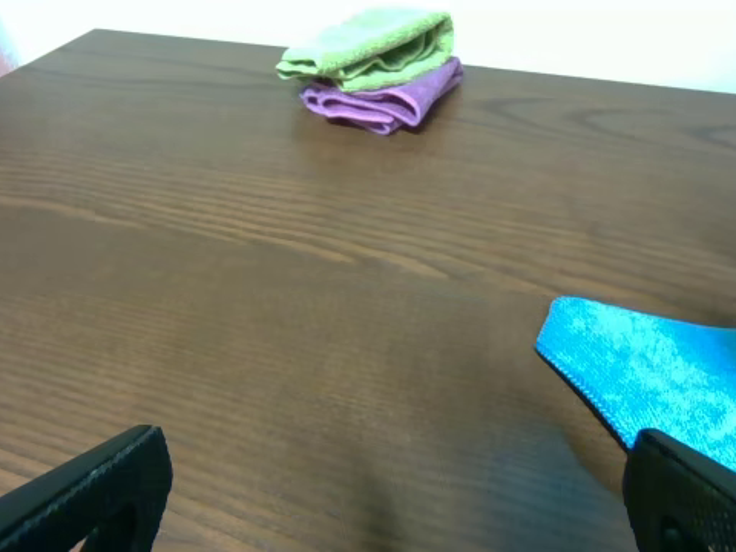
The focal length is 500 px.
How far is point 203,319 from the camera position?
30.4 centimetres

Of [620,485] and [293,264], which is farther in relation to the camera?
[293,264]

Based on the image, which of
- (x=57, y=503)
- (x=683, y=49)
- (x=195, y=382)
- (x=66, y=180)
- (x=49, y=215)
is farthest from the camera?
(x=683, y=49)

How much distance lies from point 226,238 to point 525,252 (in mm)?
209

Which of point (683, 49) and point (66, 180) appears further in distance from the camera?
point (683, 49)

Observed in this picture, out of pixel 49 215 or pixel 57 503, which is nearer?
pixel 57 503

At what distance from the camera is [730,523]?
64mm

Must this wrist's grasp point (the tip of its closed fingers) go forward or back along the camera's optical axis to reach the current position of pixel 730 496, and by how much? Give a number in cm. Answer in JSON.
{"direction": "back", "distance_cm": 3.0}

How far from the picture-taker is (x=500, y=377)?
0.877ft

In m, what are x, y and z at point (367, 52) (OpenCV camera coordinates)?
(0.000, -0.193, 0.432)

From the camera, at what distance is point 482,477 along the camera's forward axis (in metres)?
0.229

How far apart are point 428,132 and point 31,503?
1.433 ft

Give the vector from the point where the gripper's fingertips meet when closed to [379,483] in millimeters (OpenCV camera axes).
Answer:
(2, 62, 134)

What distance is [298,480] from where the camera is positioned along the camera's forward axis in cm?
23.2

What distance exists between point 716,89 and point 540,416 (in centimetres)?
49.4

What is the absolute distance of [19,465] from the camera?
242 millimetres

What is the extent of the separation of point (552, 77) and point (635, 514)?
0.547 m

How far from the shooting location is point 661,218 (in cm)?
36.2

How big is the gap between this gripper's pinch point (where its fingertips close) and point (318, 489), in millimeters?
150

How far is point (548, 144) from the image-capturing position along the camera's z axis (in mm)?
440

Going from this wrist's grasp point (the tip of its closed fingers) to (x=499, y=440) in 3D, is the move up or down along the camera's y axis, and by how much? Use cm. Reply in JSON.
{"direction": "down", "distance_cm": 4.7}

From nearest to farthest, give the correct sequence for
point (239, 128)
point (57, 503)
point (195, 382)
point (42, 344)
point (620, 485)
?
point (57, 503), point (620, 485), point (195, 382), point (42, 344), point (239, 128)

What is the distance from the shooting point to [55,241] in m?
0.359

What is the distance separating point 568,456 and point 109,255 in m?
0.312

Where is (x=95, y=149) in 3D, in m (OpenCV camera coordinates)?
(-0.239, -0.111, 0.448)

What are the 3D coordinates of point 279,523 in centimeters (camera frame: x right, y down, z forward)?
(-3.8, 10.8, 21.8)
